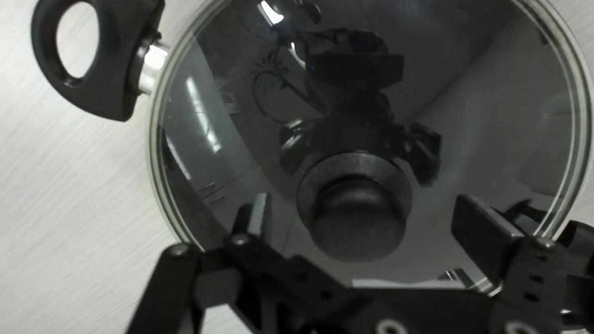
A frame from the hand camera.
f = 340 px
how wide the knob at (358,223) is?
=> 0.044 m
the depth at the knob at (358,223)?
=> 0.162 m
